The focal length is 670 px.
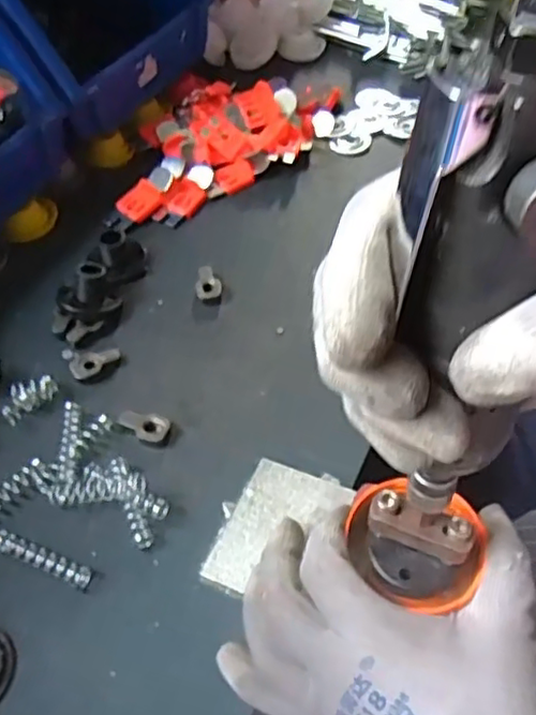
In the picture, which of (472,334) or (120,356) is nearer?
(472,334)

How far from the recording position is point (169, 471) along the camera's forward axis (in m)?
0.39

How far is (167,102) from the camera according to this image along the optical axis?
61.5 cm

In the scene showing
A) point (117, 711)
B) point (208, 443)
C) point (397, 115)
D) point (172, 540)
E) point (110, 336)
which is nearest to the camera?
point (117, 711)

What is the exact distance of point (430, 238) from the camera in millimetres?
159

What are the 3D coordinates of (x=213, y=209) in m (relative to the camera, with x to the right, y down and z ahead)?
(-0.042, -0.117, 0.533)

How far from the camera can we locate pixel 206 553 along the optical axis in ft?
1.18

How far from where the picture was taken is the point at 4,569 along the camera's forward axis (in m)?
0.35

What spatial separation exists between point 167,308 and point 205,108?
0.21m

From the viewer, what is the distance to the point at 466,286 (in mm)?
161

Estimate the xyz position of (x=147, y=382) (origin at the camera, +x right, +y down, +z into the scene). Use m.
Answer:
(-0.075, 0.015, 0.428)

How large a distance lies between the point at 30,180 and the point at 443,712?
16.83 inches

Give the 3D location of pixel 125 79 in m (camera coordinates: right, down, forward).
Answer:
(-0.113, -0.222, 0.539)

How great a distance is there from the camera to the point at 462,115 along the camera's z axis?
0.13 m

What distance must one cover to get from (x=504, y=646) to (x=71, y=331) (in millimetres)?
314

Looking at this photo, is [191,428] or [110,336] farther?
[110,336]

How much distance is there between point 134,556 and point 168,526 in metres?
0.02

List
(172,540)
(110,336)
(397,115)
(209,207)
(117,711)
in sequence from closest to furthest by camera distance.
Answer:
1. (117,711)
2. (172,540)
3. (110,336)
4. (209,207)
5. (397,115)

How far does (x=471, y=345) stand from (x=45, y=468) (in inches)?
11.16

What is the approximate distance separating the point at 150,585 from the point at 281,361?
0.16 metres

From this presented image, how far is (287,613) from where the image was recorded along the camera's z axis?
29.6cm

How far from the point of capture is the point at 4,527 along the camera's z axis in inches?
14.43

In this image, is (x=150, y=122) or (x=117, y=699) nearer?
(x=117, y=699)
